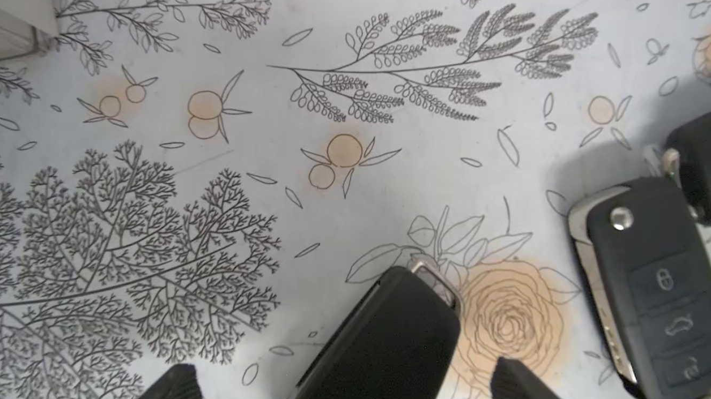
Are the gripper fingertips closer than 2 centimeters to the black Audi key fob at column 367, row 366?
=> yes
